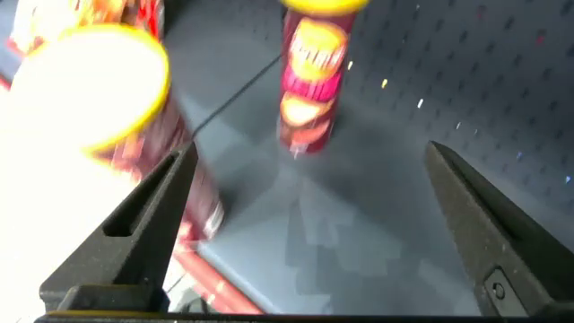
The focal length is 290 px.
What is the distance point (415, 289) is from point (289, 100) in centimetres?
22.4

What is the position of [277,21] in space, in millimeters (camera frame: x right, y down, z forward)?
(-17, -215, 445)

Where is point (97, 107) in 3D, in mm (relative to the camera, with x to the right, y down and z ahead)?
(-84, -25, 128)

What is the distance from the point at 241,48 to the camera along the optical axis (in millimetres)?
467

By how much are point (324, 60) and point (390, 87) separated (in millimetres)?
184

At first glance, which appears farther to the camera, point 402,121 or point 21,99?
point 402,121

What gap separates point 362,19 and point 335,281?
0.962 ft

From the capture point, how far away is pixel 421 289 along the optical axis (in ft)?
0.966

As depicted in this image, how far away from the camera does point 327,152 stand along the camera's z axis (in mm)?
366

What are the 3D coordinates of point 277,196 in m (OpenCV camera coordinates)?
(-0.013, 0.037, 0.336)

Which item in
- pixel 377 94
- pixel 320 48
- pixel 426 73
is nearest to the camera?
pixel 320 48

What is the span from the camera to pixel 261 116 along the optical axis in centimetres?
39.8

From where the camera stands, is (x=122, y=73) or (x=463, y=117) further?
(x=463, y=117)

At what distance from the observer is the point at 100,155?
5.12 inches

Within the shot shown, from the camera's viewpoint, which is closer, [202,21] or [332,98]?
[332,98]

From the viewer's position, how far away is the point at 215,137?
37.9 centimetres

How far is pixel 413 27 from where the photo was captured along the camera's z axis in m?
0.314

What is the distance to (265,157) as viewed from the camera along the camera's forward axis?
364 mm

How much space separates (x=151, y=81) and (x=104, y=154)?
1.54 inches

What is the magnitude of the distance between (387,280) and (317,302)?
7.4 centimetres

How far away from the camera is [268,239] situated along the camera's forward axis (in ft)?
1.022

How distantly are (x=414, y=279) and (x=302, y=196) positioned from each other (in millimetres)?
141

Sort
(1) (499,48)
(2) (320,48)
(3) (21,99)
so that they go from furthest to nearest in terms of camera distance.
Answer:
1. (1) (499,48)
2. (2) (320,48)
3. (3) (21,99)
